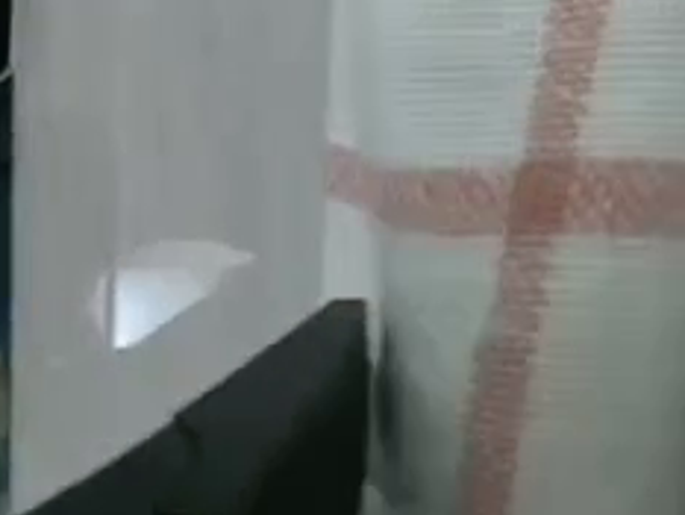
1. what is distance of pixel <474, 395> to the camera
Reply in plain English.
The distance between the lens and pixel <474, 395> is 9.8 cm.
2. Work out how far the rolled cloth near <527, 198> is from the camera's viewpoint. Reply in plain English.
The camera is separated from the rolled cloth near <527, 198> by 9.5 cm.
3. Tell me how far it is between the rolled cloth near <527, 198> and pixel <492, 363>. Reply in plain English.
distance from the rolled cloth near <527, 198> to pixel <492, 363> is roughly 1.7 cm
